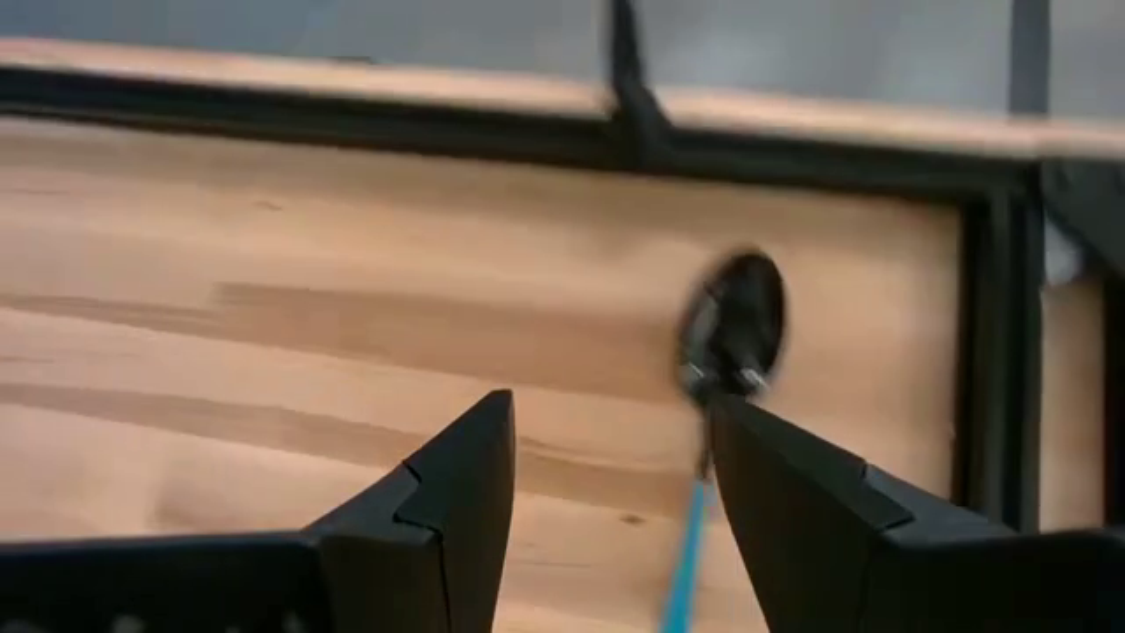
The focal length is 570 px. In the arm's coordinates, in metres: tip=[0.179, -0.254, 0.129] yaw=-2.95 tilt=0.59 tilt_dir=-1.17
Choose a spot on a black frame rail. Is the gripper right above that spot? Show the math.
Black frame rail: pixel (526, 130)
Where the gripper would land: (643, 427)
Offset right in the picture ≈ -0.048 m
Offset up in the picture ≈ 0.127 m
Picture right, in the arm's axes = (cos(yaw), sin(yaw)) = (cos(-2.95), sin(-2.95)) = (-0.982, -0.190)
Picture up, in the arm's axes = (-sin(yaw), cos(yaw)) = (0.190, -0.982)
Move = offset right · picture right + offset up · picture up = -0.048 · (-0.982, -0.190) + 0.127 · (0.190, -0.982) = (0.071, -0.116) m
Goal = tip + move = (0.179, -0.254) + (0.071, -0.116) = (0.250, -0.370) m
Distance to move = √(0.071² + (-0.116)²) = 0.136 m
Lined up (within 0.02 m)? 0.136 ≥ 0.02, so no
